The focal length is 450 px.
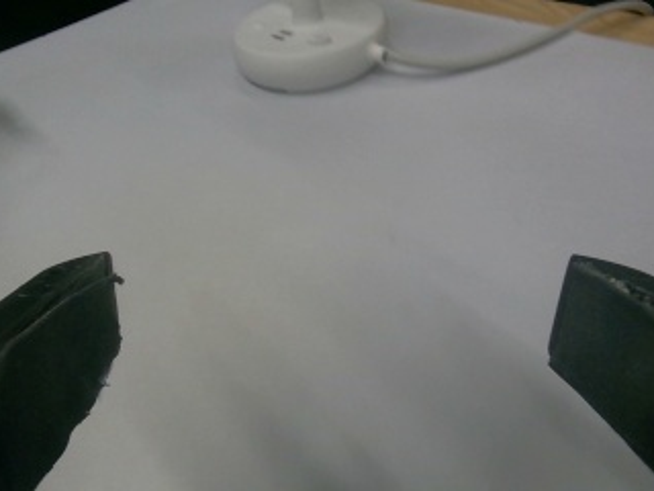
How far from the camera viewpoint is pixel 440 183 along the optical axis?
240mm

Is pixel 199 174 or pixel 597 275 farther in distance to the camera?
pixel 199 174

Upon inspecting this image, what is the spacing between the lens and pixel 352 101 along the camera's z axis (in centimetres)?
30.5

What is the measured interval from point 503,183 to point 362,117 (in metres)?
0.10

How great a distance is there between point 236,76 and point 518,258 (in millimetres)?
254

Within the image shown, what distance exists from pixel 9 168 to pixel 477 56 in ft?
1.11

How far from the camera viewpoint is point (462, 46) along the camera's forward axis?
1.125ft

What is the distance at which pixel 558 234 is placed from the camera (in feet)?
0.69

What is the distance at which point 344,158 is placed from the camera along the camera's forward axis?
26.2 cm

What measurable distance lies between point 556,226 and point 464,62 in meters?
0.16

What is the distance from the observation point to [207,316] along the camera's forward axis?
0.634ft

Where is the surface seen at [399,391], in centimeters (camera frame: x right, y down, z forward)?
(2.6, 5.3, 16.5)

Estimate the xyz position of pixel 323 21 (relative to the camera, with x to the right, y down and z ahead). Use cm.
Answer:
(-0.3, -16.4, 32.6)

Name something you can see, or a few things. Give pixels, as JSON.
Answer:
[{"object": "cord", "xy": [511, 46]}]

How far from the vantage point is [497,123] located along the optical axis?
27.3 cm

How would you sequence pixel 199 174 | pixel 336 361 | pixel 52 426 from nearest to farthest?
pixel 52 426 → pixel 336 361 → pixel 199 174

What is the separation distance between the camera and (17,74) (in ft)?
1.28

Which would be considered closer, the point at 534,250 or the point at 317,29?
the point at 534,250
